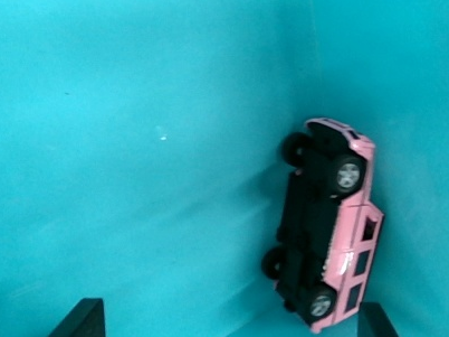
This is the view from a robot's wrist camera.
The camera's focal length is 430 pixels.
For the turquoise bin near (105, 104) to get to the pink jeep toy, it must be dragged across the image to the right.
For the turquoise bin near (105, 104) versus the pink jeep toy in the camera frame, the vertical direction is up.
